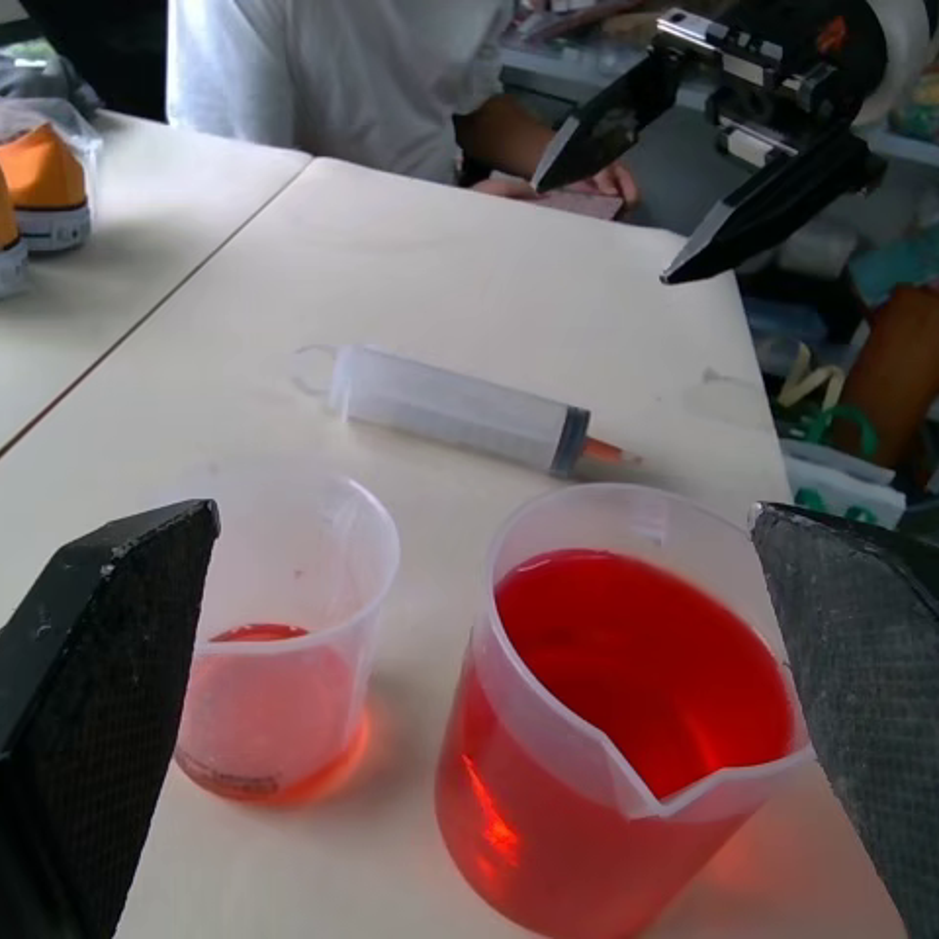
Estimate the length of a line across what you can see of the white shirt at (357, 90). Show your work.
Real span: about 41.4 cm
Edges: (169, 90), (499, 90)
Apparent span = 499 - 169 = 330 px
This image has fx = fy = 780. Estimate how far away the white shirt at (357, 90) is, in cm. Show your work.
Distance from the camera = focal length * real span / apparent span = 780 * 41.4 / 330 = 97.9 cm
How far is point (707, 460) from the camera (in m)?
0.43
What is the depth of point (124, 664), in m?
0.07
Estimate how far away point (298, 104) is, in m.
0.91
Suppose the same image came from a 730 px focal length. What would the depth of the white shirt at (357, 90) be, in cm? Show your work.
Distance from the camera = focal length * real span / apparent span = 730 * 41.4 / 330 = 91.6 cm
